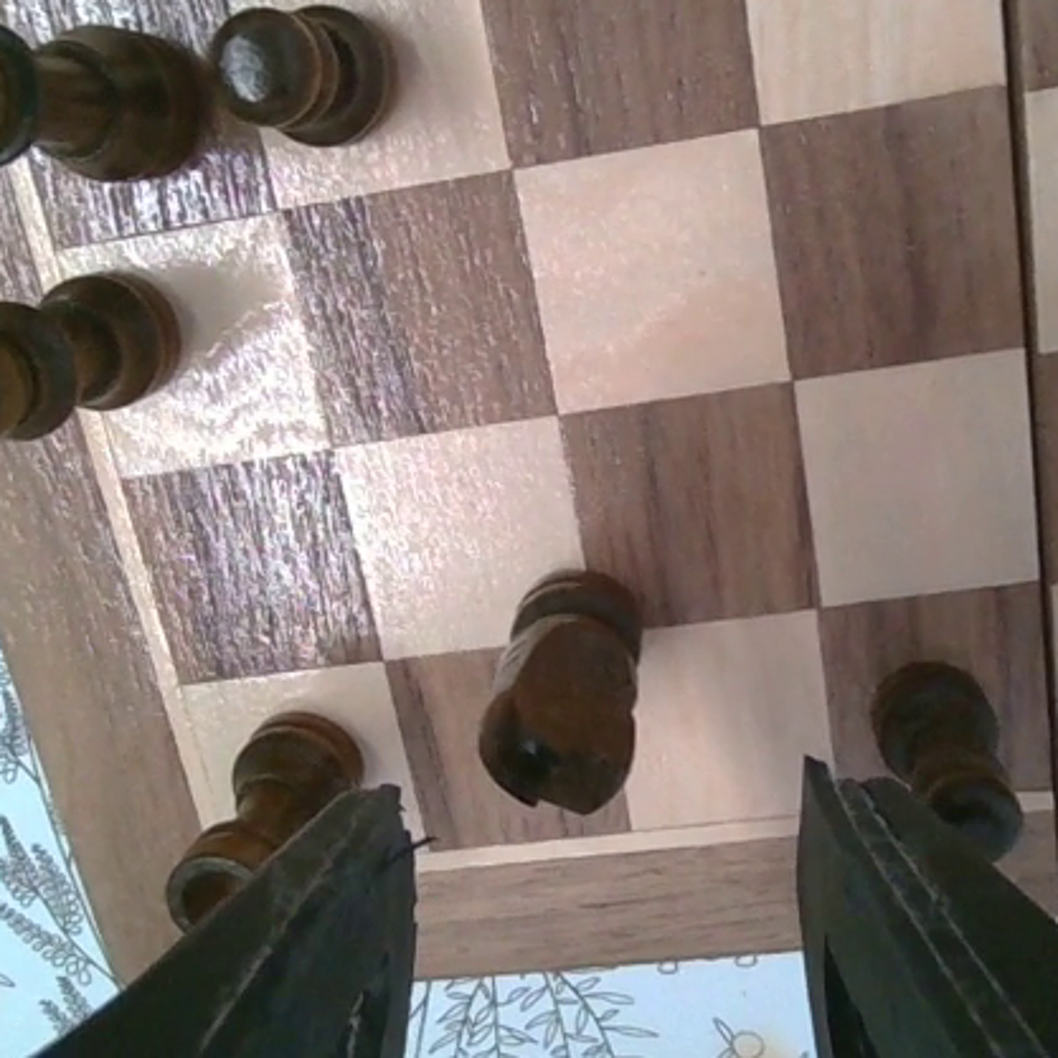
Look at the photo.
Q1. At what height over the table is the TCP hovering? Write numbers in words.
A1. Eight centimetres

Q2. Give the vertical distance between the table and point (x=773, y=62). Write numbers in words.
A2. Three centimetres

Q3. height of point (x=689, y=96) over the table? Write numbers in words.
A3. Three centimetres

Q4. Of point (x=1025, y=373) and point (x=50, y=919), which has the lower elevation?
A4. Point (x=50, y=919)

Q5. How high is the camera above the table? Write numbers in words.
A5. Sixteen centimetres

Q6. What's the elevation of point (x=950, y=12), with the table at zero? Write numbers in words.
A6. Three centimetres

